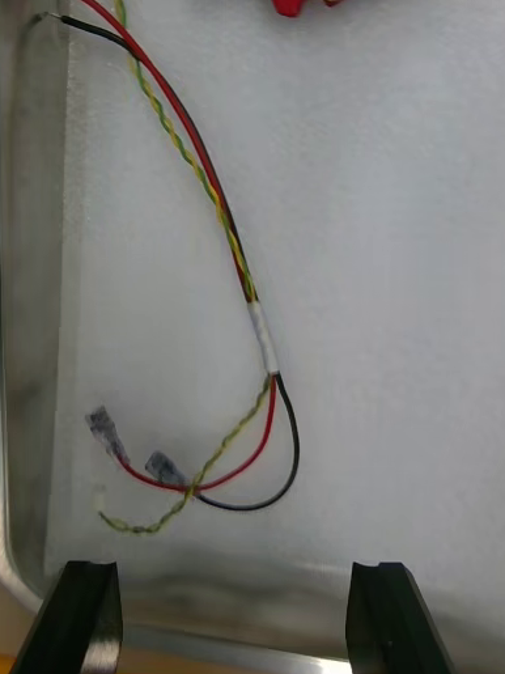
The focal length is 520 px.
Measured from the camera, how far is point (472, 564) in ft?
0.639

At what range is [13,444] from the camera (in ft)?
0.540

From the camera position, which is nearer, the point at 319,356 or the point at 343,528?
the point at 319,356

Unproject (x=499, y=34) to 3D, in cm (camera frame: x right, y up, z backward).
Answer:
(6.6, 8.0, -13.6)

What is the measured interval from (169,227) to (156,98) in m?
0.037

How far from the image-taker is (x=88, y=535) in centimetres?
20.4

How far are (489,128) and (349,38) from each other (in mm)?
46

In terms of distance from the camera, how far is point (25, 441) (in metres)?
0.171

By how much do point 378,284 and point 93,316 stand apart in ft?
0.306

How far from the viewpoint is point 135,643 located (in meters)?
0.184

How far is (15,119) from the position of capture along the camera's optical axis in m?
0.134

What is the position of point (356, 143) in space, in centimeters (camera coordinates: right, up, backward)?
(3.0, 5.6, -14.8)

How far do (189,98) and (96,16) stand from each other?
1.33 inches

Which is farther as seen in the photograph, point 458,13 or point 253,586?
point 253,586

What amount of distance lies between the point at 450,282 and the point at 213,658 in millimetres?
153

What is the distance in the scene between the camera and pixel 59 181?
155 millimetres

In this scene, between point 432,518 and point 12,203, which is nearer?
point 12,203

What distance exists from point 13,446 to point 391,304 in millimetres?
129

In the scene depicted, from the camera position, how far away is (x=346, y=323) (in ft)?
0.546

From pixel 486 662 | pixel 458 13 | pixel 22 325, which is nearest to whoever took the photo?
pixel 458 13

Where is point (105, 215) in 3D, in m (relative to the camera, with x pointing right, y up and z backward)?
(-0.046, 0.038, -0.160)

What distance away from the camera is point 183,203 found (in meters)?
0.157

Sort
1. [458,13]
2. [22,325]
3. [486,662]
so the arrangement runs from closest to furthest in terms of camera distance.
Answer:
[458,13], [22,325], [486,662]
